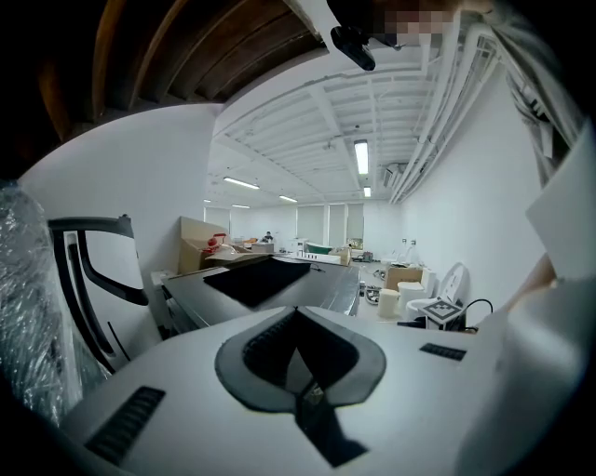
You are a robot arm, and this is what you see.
Query: Point (x=324, y=271) or point (x=386, y=177), farther from camera?
Result: Point (x=386, y=177)
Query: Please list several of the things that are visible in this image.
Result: White walls, ceiling pipes, lights, clear plastic wrap, cardboard, a black-and-white square marker
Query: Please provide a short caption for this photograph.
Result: Fisheye view of a cluttered white workspace
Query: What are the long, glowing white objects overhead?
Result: Ceiling lights
Query: Judging from the image, how far is the machine at (x=271, y=280) from point (x=227, y=142)?
Result: Approximately 2.58 m
Query: From the camera's viewpoint, is point (x=400, y=284) closer in than the machine at (x=271, y=280)?
Result: No
